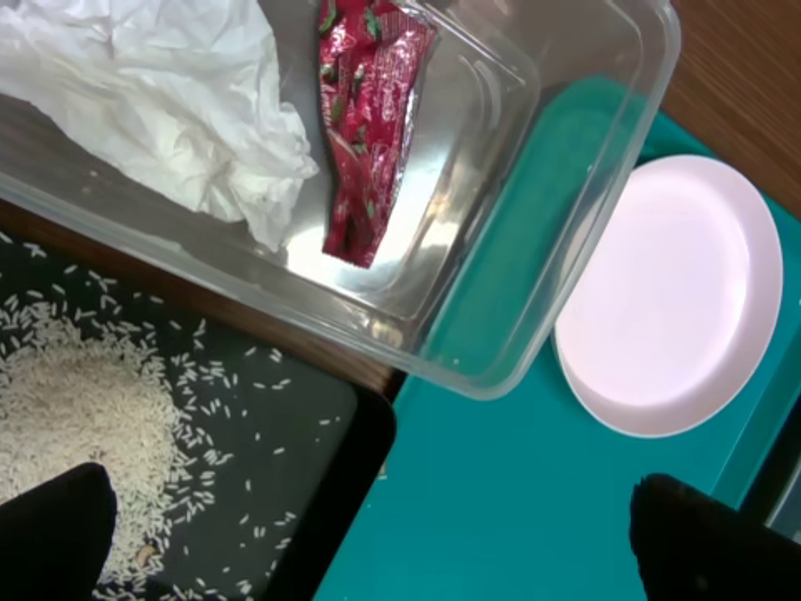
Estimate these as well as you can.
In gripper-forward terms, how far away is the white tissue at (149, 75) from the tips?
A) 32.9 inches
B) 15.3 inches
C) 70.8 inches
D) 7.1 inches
D) 7.1 inches
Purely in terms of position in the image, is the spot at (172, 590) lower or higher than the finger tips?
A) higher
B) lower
B) lower
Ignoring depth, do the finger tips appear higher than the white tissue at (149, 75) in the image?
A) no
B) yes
A) no
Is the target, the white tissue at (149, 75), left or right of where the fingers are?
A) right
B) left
B) left
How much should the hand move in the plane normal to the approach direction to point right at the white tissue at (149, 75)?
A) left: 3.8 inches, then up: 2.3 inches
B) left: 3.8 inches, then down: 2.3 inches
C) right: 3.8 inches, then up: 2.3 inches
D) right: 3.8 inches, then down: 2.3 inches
A) left: 3.8 inches, then up: 2.3 inches
